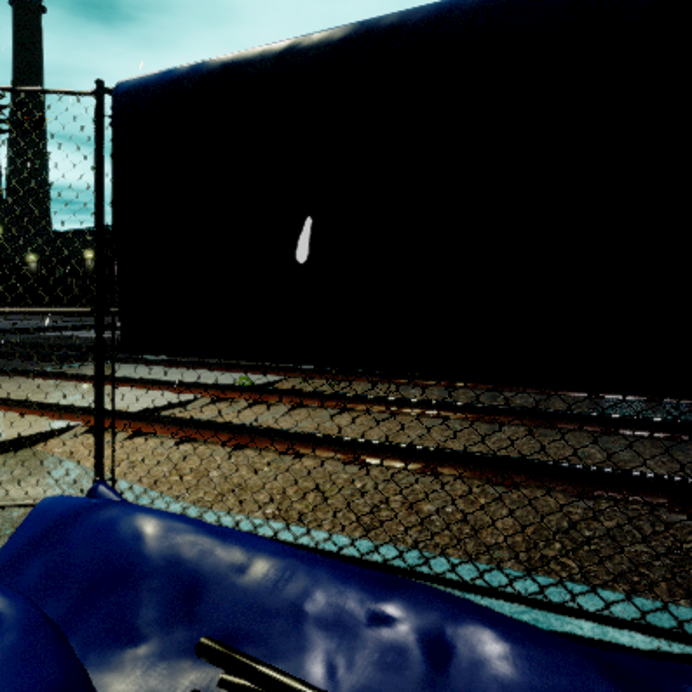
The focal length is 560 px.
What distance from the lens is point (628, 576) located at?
3.24 meters

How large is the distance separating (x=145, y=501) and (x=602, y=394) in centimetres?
629

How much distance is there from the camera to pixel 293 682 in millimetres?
2106

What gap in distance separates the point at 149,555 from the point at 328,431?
3.70 m

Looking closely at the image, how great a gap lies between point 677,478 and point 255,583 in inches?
118

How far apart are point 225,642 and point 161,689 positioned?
0.28 meters

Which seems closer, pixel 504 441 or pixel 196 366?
pixel 504 441

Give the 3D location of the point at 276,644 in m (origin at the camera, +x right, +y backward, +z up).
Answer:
(-0.29, -2.53, -1.26)

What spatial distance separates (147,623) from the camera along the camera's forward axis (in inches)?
106

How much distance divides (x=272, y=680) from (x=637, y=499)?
3.00 m

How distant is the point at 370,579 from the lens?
2.73 metres

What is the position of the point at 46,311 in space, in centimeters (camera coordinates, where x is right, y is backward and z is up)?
(-215, -413, 27)

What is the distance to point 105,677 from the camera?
251 cm

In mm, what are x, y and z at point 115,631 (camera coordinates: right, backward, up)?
(-1022, -2690, -1267)

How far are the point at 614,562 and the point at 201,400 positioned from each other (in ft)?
21.2

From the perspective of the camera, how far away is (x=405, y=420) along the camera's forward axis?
6.94 meters

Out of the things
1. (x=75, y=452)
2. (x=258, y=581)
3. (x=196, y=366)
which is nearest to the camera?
(x=258, y=581)

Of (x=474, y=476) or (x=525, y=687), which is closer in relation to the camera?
(x=525, y=687)

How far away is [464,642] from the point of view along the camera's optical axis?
2417 millimetres

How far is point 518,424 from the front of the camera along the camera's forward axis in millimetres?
6537

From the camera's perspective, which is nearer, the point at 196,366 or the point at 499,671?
the point at 499,671

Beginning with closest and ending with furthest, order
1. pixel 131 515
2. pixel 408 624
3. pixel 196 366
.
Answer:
1. pixel 408 624
2. pixel 131 515
3. pixel 196 366

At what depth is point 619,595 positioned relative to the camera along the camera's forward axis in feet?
10.4
